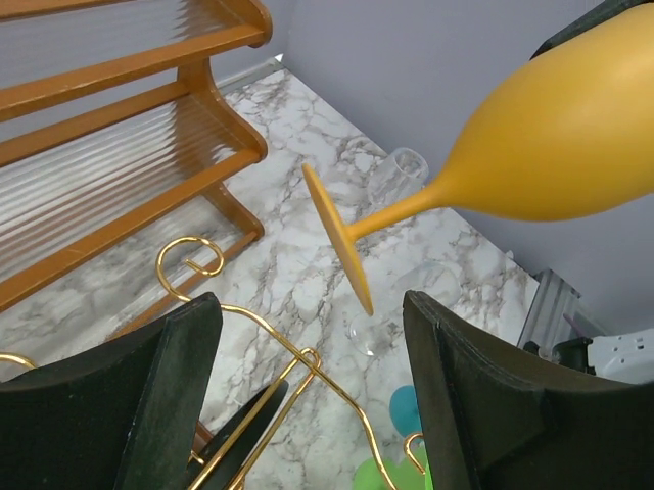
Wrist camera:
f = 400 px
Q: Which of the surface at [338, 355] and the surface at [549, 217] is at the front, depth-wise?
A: Weighing the surface at [338, 355] against the surface at [549, 217] for camera distance, the nearer is the surface at [549, 217].
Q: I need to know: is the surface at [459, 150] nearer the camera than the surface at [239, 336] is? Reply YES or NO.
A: YES
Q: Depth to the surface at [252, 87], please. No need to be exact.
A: The depth of the surface at [252, 87] is 31 in.
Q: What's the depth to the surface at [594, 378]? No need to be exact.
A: In this image, the depth of the surface at [594, 378] is roughly 3 in.
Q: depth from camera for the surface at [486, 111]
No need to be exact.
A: The distance between the lens and the surface at [486, 111] is 7 in.
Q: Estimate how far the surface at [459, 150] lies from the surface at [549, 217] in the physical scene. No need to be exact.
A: Straight-line distance, the surface at [549, 217] to the surface at [459, 150]: 2 in.
